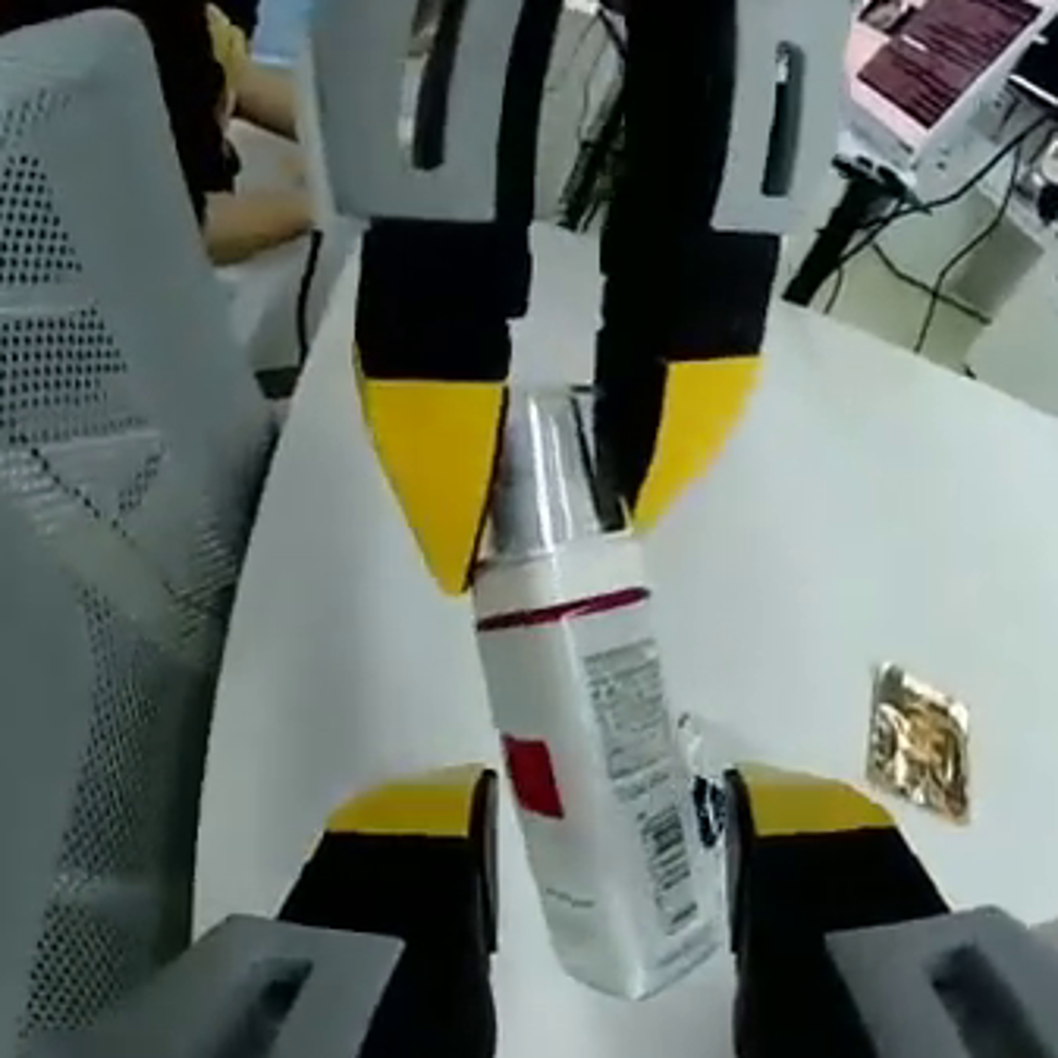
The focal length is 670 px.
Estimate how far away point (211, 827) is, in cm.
13.8
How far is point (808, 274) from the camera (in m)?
0.742
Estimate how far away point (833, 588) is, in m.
0.303
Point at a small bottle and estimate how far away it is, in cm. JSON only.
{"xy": [601, 777], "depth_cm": 10.4}
